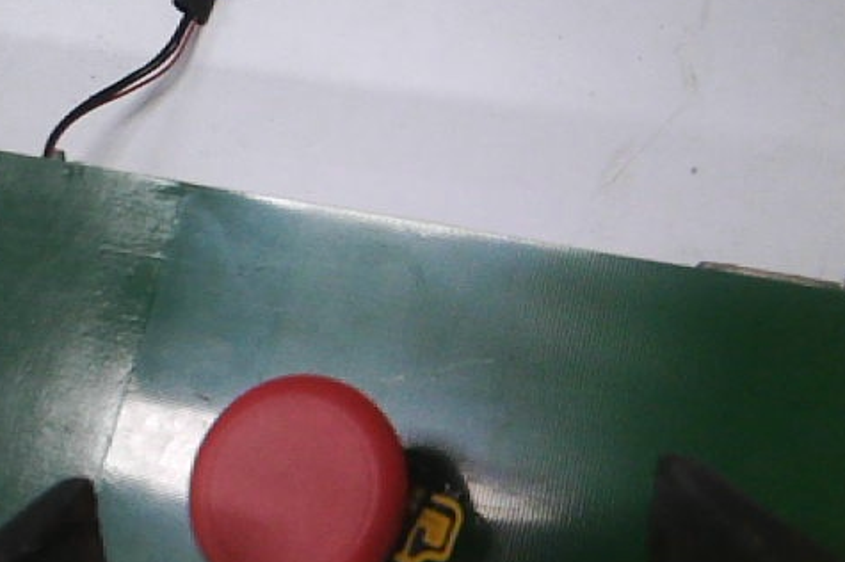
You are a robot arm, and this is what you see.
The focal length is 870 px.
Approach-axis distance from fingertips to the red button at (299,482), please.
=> 2.1 cm
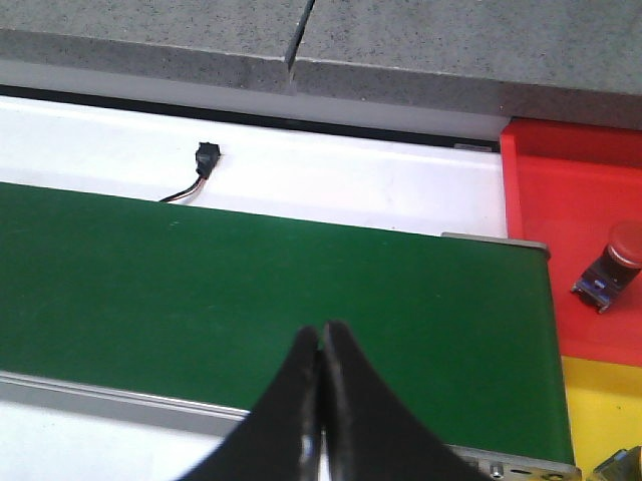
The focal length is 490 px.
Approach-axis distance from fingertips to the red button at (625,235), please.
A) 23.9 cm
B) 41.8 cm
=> A
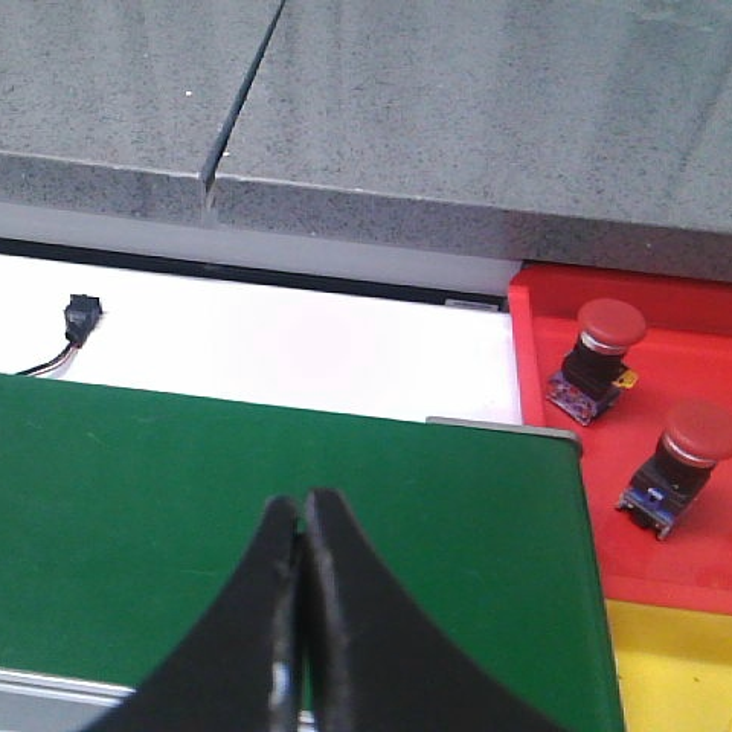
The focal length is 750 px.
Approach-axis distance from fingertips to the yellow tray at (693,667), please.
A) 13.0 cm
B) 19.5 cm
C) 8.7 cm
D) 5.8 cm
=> B
